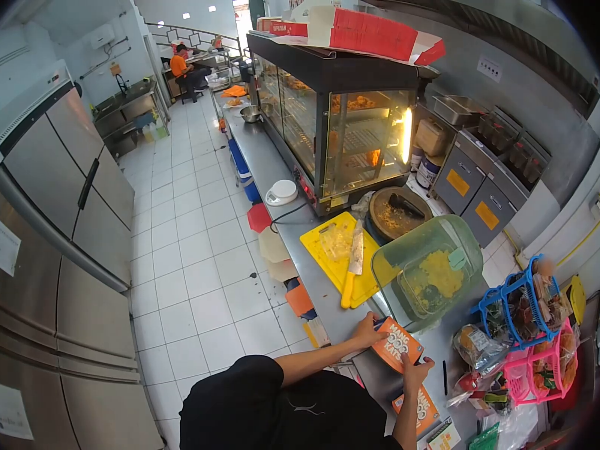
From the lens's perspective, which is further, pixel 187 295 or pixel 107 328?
pixel 187 295

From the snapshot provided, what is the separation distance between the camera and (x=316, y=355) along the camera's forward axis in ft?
1.570

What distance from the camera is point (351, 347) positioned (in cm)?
51.3

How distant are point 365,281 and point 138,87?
4401 millimetres

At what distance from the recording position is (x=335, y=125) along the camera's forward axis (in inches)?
27.92

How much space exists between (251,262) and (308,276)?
106.7cm

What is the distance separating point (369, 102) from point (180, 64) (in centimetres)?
404.8

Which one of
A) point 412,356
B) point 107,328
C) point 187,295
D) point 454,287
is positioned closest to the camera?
point 412,356

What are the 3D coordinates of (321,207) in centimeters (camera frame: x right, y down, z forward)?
(8.4, -6.8, 91.6)

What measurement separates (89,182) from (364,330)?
2067mm

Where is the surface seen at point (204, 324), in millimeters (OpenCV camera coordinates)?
(-695, 729, 1469)

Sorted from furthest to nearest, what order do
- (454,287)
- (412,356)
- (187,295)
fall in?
(187,295), (454,287), (412,356)

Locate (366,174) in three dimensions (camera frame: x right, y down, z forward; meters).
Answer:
(0.289, -0.220, 0.950)

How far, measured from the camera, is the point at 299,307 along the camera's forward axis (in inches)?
53.36

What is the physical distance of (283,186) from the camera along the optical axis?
1053 mm

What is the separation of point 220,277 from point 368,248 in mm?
1287

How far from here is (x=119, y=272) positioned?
136.2 centimetres

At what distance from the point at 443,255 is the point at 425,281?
0.129 meters

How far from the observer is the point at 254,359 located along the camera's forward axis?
1.394ft

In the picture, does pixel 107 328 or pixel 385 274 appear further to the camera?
pixel 107 328

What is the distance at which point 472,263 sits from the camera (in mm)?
775

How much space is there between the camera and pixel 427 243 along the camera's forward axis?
0.820 metres
